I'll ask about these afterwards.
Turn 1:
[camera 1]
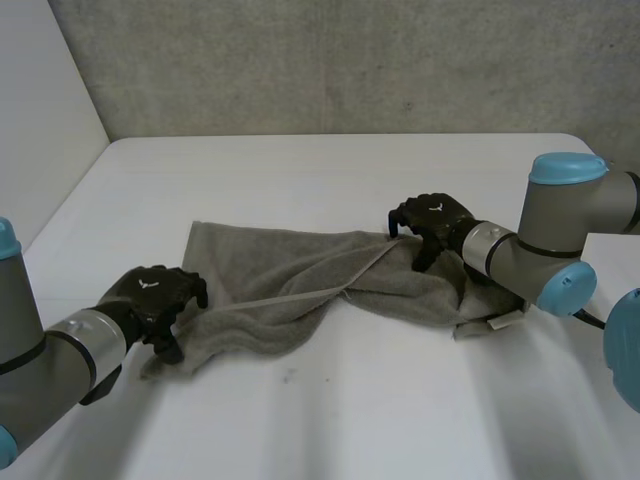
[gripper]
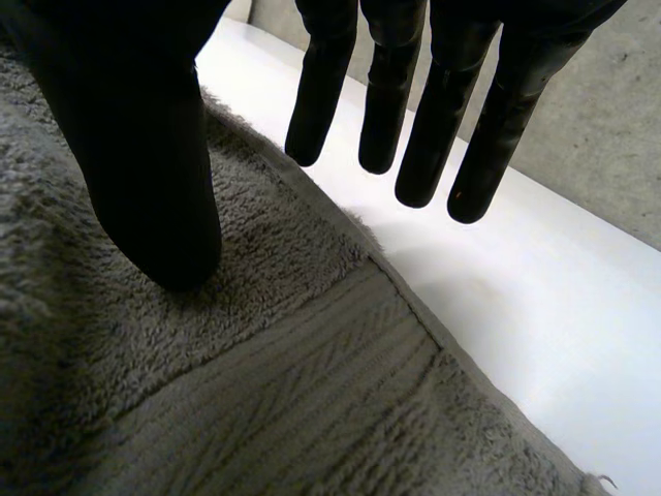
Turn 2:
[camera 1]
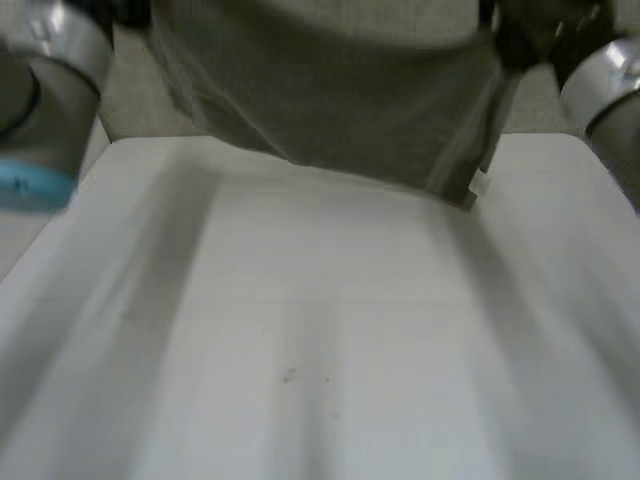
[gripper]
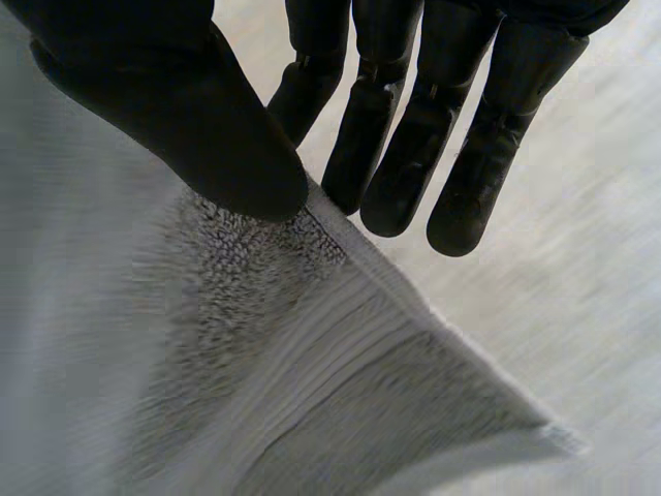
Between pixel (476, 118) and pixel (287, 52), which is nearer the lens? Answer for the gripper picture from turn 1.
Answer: pixel (476, 118)
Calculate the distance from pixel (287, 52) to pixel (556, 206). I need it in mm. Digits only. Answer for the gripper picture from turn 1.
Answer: 474
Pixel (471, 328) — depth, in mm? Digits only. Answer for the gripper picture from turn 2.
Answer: 521
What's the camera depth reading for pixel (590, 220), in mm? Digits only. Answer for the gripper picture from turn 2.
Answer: 518
